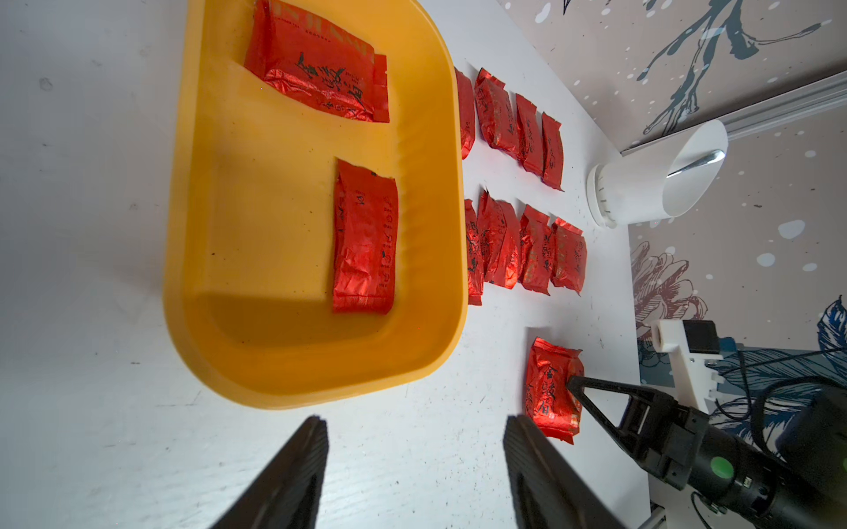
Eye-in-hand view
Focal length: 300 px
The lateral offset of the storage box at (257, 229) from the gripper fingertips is 10.0 cm to the left.
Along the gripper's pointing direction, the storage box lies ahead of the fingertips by 11.0 cm.
